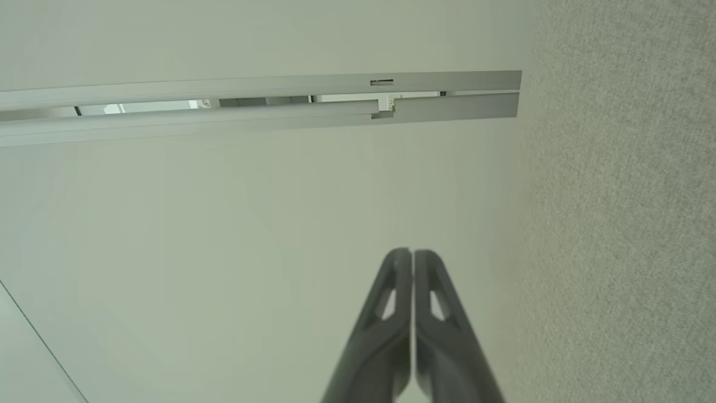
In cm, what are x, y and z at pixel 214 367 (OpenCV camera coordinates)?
(-33.6, 39.3, 106.6)

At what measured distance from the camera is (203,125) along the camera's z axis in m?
0.75

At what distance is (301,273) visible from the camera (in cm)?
91.2

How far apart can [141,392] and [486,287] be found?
2.863 feet

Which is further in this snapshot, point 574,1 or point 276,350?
point 276,350

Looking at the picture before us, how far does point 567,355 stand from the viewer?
28.5cm

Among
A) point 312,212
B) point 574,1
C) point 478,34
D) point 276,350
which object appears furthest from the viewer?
point 276,350

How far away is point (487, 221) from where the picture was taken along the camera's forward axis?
0.84m

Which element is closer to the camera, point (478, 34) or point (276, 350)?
point (478, 34)

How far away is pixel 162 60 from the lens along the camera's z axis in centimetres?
70.2

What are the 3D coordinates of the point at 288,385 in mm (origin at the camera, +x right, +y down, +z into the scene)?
(-171, 453, 1101)

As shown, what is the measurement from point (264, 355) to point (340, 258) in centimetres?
34.0

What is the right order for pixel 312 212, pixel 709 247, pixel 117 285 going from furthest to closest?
1. pixel 117 285
2. pixel 312 212
3. pixel 709 247

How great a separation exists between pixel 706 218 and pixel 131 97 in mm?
768

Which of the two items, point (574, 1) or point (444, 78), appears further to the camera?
point (444, 78)

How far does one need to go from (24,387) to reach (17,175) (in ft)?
1.96

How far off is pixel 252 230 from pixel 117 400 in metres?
0.65

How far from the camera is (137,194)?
0.82 meters

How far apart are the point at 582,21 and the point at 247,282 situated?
80.5 cm

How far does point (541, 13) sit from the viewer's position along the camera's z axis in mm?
333

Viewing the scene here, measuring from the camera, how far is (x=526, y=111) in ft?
1.23

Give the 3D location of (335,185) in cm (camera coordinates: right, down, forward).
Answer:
(-3.9, -2.6, 80.4)

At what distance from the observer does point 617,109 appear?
0.720ft
